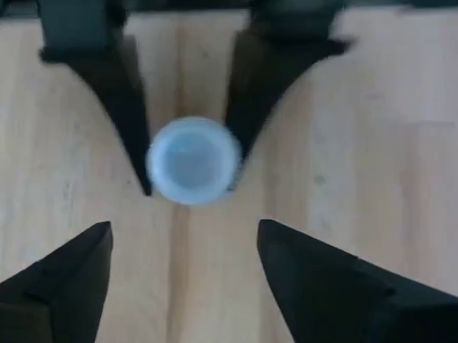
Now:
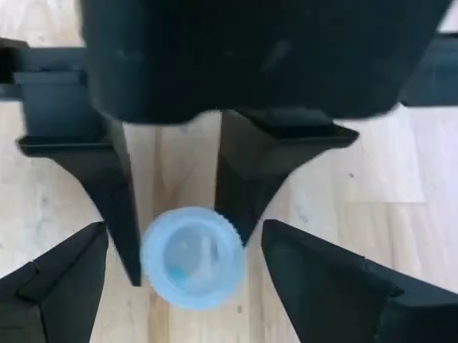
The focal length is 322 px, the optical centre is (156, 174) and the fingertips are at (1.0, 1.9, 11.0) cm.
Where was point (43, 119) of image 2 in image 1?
[58, 32]
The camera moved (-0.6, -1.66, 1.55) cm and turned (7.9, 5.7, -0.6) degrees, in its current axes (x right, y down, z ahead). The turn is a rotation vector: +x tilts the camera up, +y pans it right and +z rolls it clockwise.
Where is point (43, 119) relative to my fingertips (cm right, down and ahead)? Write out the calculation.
Match in image 1: (58, 32)
Lens distortion: small
Corrected for the turn = (58, 32) rotated by (-7.9, -5.7, 0.6) degrees = (29, 77)
Shift in y = 77 - 119 = -42 px
Pixels from centre = 77 - 174 = -97 px
Depth = (focal length * move down - pixels from centre * move ahead) / shift = (322 * (-1.66) - (-97) * 1.55) / (-42) = (-534.52 - (-150.35)) / (-42) = -384.17 / (-42) = 9.1 cm
Right of the camera = (x - centre x) * depth / focal length = (43 - 156) * 9.1 / 322 = -3.2 cm
Down from the camera = (y - centre y) * depth / focal length = (119 - 174) * 9.1 / 322 = -1.6 cm
Offset = (right, down, depth) - fingertips = (-3.2, -1.6, 9.1) - (1.0, 1.9, 11.0) = (-4.2, -3.5, -1.9) cm
Would closing now pinch that exact spot? no
